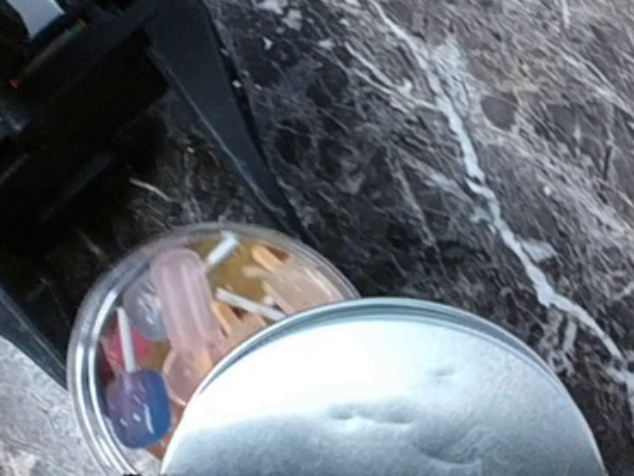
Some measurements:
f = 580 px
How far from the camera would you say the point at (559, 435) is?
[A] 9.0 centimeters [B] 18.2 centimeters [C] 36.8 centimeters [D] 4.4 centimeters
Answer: A
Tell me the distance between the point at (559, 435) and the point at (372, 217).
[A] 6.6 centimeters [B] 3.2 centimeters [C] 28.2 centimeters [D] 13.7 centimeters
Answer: D
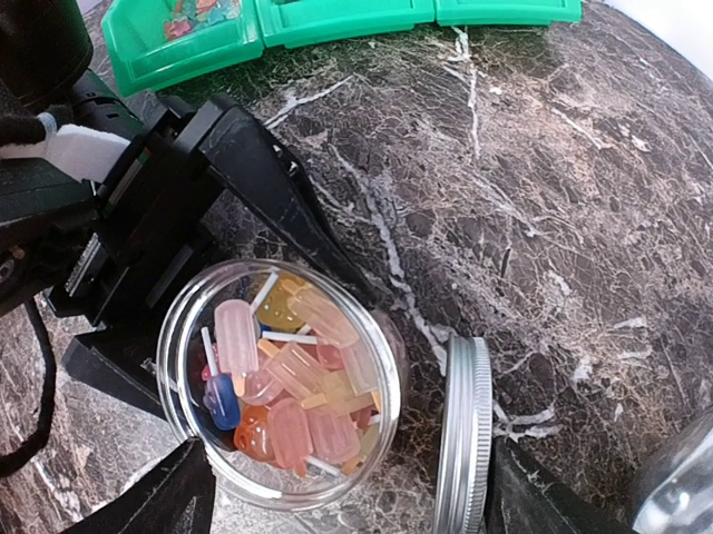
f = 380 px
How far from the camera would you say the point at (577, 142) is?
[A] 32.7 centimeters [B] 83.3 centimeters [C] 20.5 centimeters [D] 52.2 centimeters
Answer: C
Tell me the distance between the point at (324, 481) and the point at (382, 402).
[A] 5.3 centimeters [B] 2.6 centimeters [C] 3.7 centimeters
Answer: C
